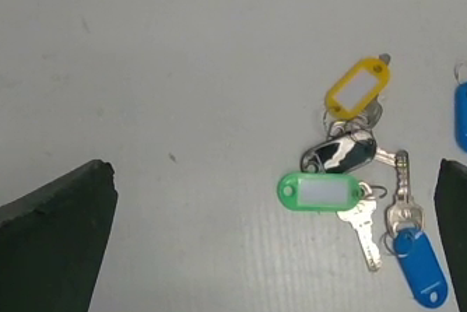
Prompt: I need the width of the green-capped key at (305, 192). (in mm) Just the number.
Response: 22

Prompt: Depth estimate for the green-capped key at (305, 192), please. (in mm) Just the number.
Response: 314

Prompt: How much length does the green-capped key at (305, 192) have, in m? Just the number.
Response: 0.051

